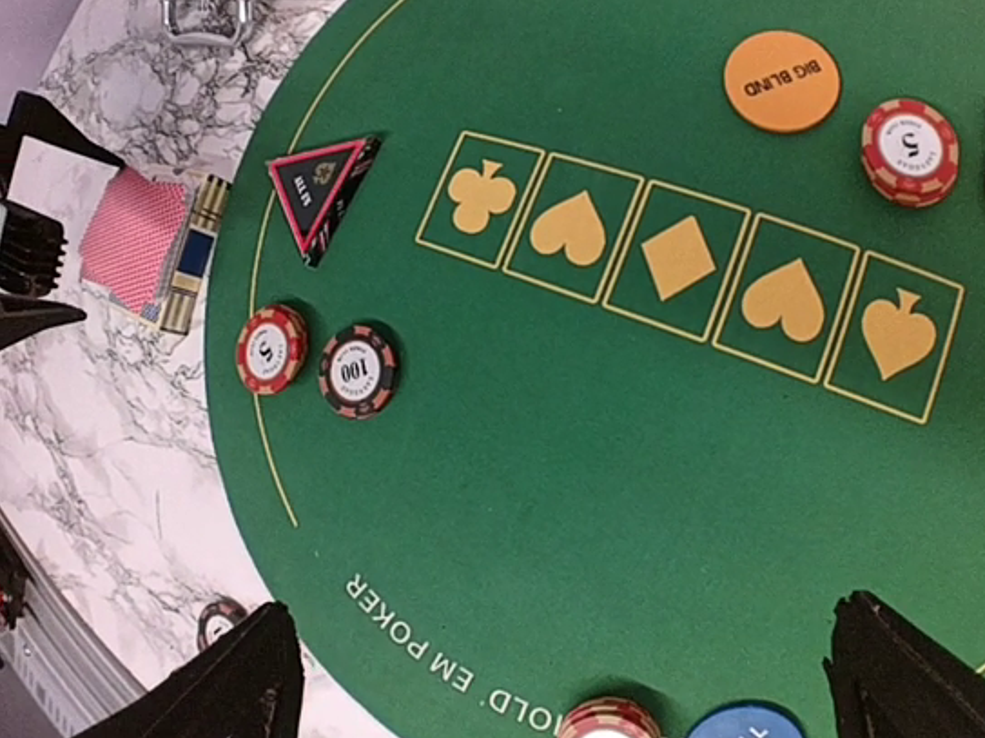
(1) Which side border of the image, right or left, has less space between it and the orange disc at pixel (784,84)?
Solution: right
(2) If the gripper closed right now aiming at the orange disc at pixel (784,84), on which side of the gripper, from the camera's view, would the orange disc at pixel (784,84) be left behind, right or left?
Solution: right
